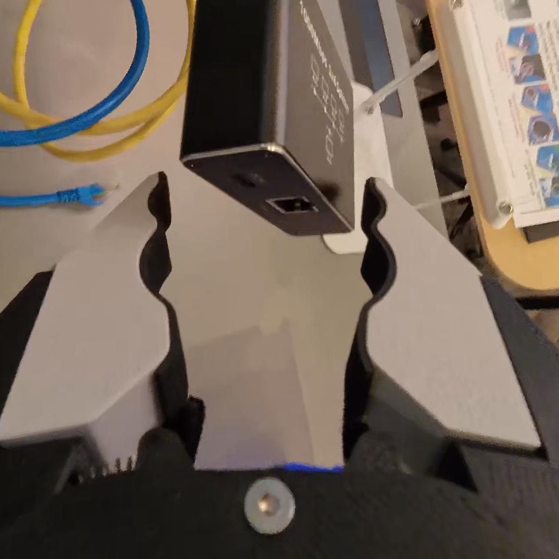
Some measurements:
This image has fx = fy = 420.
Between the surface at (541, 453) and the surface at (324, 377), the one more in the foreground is the surface at (541, 453).
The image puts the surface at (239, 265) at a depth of 378 mm.
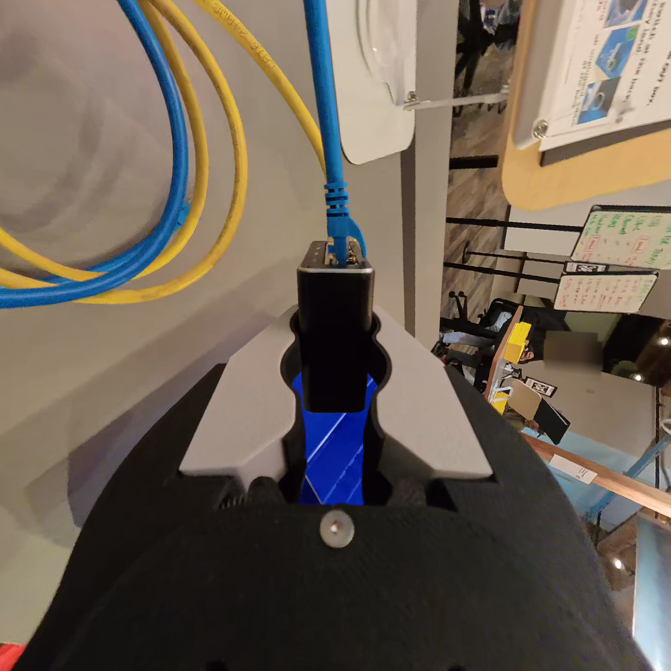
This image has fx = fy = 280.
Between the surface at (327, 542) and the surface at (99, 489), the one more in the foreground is the surface at (327, 542).
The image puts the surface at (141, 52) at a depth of 162 mm.
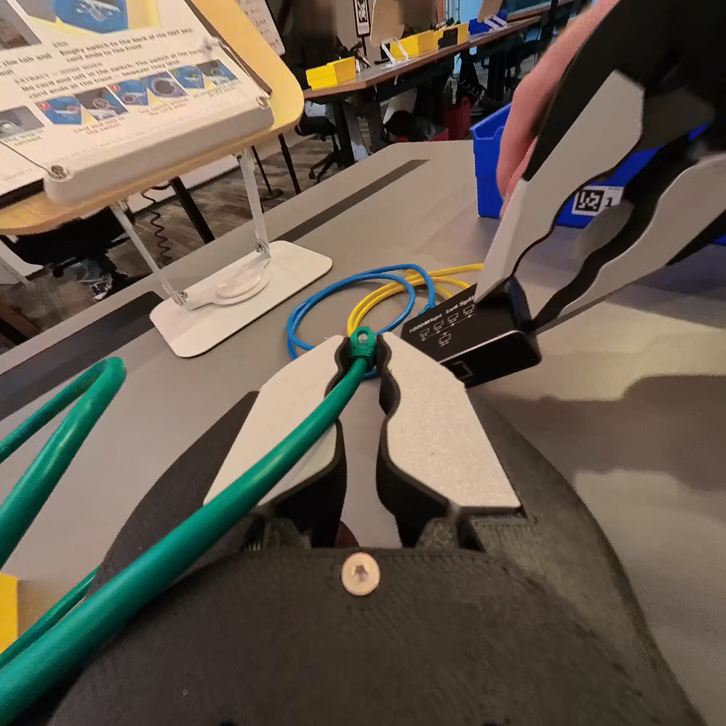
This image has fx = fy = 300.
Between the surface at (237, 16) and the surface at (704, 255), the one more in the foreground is the surface at (704, 255).
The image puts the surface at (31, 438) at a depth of 301 mm.
